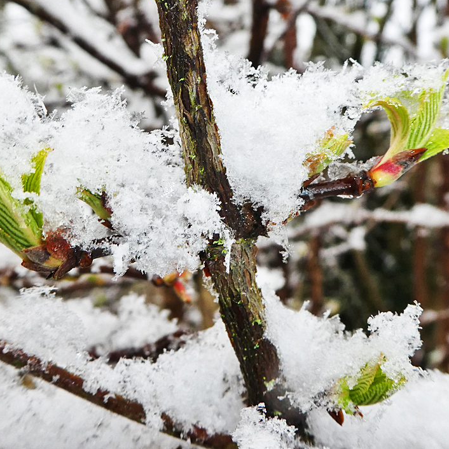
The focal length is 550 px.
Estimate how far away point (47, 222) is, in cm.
12.0
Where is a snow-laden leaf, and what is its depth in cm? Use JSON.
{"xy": [412, 130], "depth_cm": 12.9}
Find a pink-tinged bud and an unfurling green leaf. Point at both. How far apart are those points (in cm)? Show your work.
Pink-tinged bud: at (395, 166), depth ≈ 13.0 cm
Unfurling green leaf: at (19, 219), depth ≈ 11.3 cm
Difference across the image ≈ 8.5 cm
Depth difference = 13.0 − 11.3 = 1.7 cm
Total distance = √(difference across the image² + depth difference²) = √(8.5² + 1.7²) = 8.7 cm
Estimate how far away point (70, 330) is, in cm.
14.3
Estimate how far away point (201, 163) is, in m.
0.117
